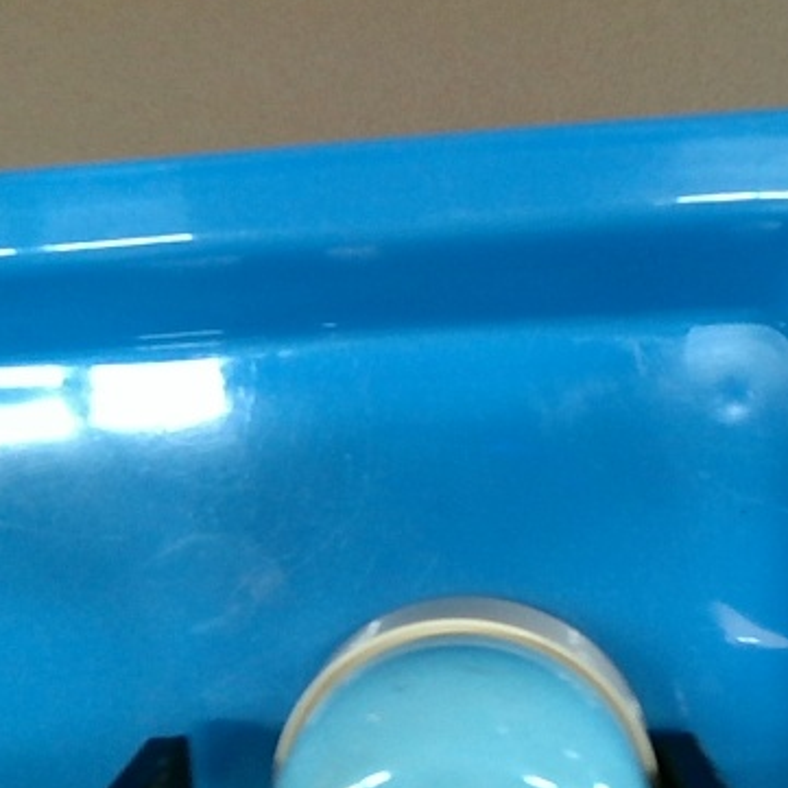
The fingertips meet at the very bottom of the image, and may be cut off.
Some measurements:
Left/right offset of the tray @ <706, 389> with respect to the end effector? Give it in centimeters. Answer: right 4.9
